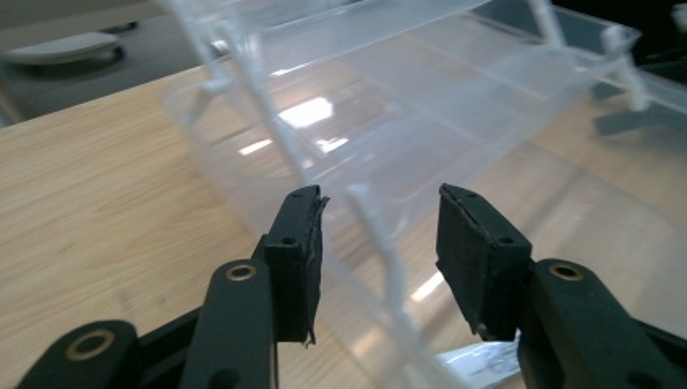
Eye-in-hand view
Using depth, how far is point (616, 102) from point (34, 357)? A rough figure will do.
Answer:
0.62 meters
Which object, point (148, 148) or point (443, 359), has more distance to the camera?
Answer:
Point (148, 148)
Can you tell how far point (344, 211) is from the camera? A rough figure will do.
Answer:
0.31 meters
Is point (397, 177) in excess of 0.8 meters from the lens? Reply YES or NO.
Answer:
NO
